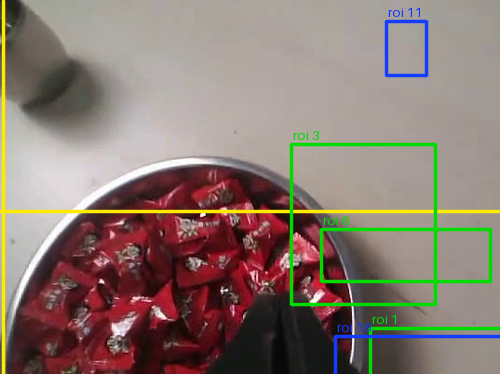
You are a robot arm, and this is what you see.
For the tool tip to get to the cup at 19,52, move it 20.5 cm to the left, 5.6 cm up and 28.6 cm forward.
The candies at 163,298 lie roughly 17.5 cm from the fingertips.
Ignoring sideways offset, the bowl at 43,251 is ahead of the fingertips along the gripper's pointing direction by 18.5 cm.
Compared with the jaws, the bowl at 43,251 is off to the left.
